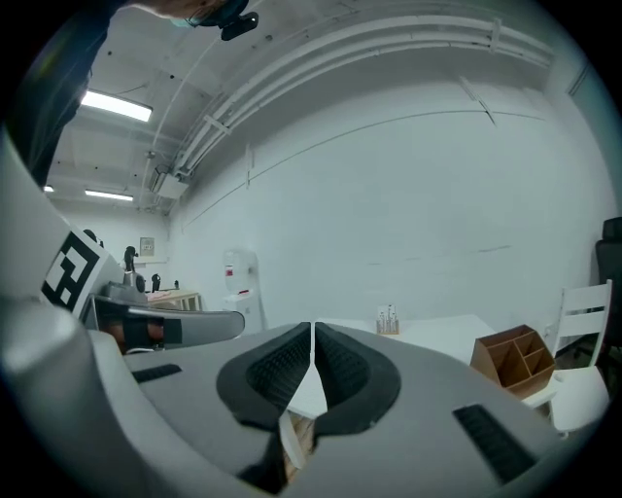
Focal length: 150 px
Question: How far into the scene is pixel (386,326), counting from the camera? (Unit: centimetres)
Answer: approximately 59.2 centimetres

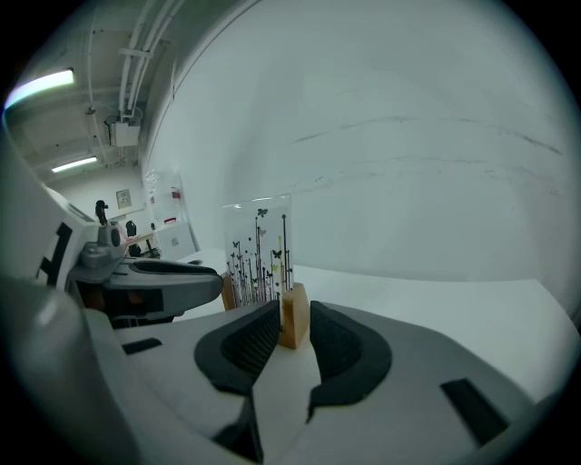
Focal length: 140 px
Question: How far into the scene is pixel (352,252), counting from the camera? (Unit: centimetres)
Answer: approximately 39.7 centimetres

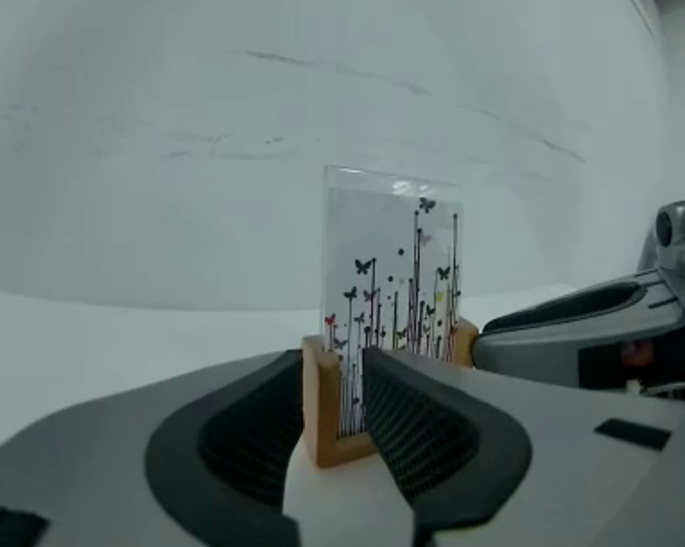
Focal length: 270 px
Question: How far into the scene is pixel (196,149), counting from the camera? (Unit: centimetres)
Answer: approximately 32.9 centimetres

